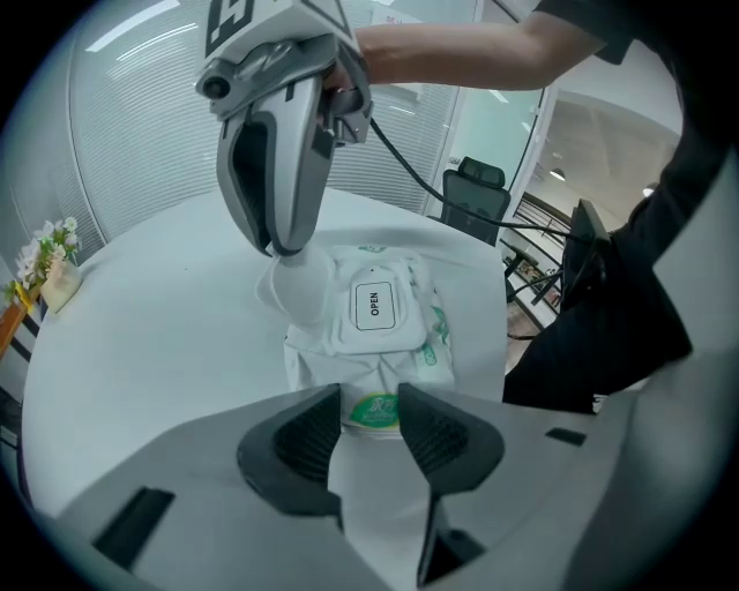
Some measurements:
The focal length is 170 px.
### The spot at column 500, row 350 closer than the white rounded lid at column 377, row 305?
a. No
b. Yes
a

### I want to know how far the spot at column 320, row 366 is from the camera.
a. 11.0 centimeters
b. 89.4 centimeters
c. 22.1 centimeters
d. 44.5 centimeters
a

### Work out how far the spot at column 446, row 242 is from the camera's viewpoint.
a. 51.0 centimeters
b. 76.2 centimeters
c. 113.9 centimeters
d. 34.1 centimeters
d

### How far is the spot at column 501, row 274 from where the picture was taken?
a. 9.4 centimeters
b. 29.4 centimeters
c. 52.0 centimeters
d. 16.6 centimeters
b

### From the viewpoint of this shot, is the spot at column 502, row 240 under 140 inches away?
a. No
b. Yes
b

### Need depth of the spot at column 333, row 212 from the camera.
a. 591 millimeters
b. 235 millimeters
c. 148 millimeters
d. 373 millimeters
d

